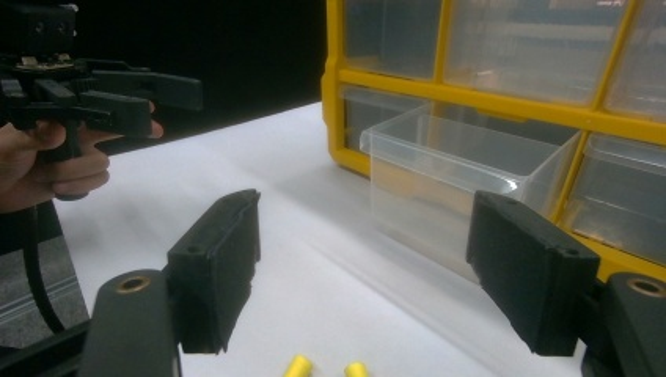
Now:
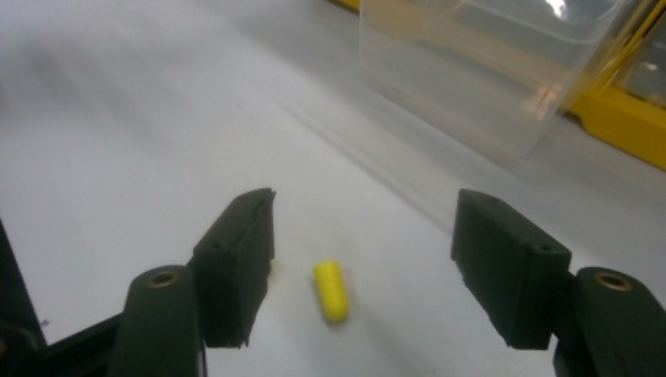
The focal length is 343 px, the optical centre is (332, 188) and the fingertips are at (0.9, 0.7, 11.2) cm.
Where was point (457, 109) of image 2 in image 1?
[448, 245]
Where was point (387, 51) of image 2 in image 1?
[392, 205]
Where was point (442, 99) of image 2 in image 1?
[436, 239]
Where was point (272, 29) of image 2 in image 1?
[302, 189]
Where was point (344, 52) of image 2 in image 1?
[358, 207]
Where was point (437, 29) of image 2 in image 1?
[426, 190]
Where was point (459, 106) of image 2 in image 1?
[449, 243]
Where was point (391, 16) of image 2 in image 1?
[394, 182]
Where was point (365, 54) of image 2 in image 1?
[375, 207]
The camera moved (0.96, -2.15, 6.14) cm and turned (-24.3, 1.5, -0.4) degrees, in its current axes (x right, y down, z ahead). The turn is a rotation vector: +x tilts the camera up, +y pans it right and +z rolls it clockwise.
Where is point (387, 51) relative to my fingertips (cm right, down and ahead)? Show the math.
Match in image 1: (392, 205)
Lens distortion: small
Corrected for the turn = (392, 205) rotated by (24.3, -1.5, 0.4) degrees = (387, 54)
Shift in y = 54 - 51 = 3 px, too small to triangulate
Depth ≈ 19.8 cm
Right of the camera = (x - centre x) * depth / focal length = (387 - 332) * 19.8 / 343 = 3.2 cm
Down from the camera = (y - centre y) * depth / focal length = (51 - 188) * 19.8 / 343 = -7.9 cm
From the fingertips = (right, down, depth) - fingertips = (3.2, -7.9, 19.8) - (0.9, 0.7, 11.2) = (2.3, -8.6, 8.6) cm
Between the fingers? no
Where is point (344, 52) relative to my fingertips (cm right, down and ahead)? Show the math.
Match in image 1: (358, 207)
Lens distortion: small
Corrected for the turn = (358, 207) rotated by (24.3, -1.5, 0.4) degrees = (351, 56)
Shift in x = 351 - 344 = 7 px, too small to triangulate
Depth ≈ 27.2 cm
Right of the camera = (x - centre x) * depth / focal length = (344 - 332) * 27.2 / 343 = 1.0 cm
Down from the camera = (y - centre y) * depth / focal length = (52 - 188) * 27.2 / 343 = -10.8 cm
From the fingertips = (right, down, depth) - fingertips = (1.0, -10.8, 27.2) - (0.9, 0.7, 11.2) = (0.1, -11.5, 16.0) cm
Between the fingers? no
